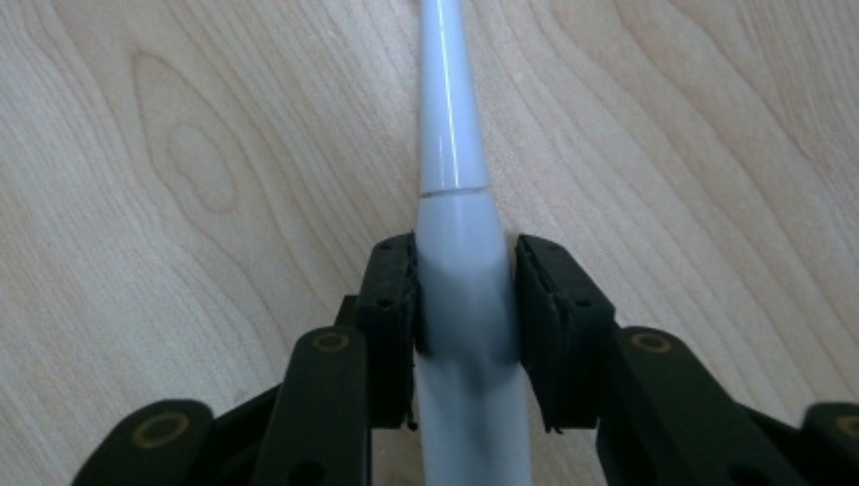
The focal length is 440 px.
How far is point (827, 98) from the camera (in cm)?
10.9
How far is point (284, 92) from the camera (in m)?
0.109
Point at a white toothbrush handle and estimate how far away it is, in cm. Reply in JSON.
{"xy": [456, 203], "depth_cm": 8.3}
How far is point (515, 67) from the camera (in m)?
0.108
